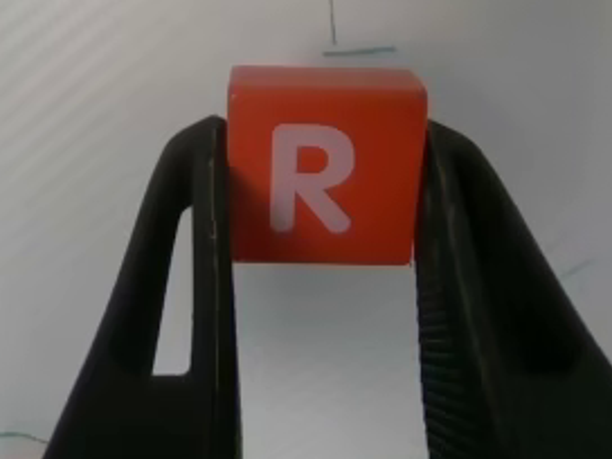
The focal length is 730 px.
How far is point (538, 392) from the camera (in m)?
0.07
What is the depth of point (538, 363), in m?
0.08
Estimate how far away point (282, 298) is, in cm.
18.6
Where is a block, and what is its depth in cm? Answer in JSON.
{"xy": [322, 122], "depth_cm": 10.8}
